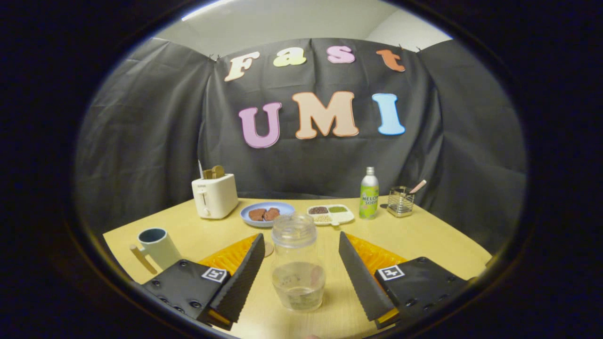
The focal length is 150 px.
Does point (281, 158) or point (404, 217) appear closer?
point (404, 217)

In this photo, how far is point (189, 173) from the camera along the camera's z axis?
35.77 inches

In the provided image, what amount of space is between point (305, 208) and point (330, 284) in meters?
0.420

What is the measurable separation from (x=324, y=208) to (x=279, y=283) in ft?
1.532

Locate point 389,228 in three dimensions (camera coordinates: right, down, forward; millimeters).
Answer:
(257, 184, 397)

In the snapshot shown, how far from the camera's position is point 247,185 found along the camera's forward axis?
99.8 centimetres

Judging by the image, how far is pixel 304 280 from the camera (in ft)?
0.400

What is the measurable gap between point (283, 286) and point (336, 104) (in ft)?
3.033

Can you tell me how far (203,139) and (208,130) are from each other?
10.2cm

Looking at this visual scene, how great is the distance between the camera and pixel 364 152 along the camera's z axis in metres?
0.811

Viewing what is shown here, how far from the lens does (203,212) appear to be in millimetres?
481

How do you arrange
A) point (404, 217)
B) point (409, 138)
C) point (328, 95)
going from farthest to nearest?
point (328, 95)
point (409, 138)
point (404, 217)

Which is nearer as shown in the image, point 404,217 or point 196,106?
point 404,217

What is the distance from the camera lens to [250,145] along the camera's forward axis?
3.103 ft

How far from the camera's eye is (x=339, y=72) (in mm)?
747

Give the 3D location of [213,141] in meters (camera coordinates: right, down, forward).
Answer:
(-0.686, -0.299, 0.985)

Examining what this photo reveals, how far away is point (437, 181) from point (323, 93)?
3.078 feet

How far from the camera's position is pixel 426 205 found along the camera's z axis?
74.5cm

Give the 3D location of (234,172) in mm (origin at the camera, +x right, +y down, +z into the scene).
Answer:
(-487, -29, 991)

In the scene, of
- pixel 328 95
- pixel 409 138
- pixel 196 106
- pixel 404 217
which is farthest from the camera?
pixel 196 106

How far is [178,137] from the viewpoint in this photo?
2.576 ft

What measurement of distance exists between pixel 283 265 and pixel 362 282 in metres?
0.083

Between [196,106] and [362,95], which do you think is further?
[196,106]
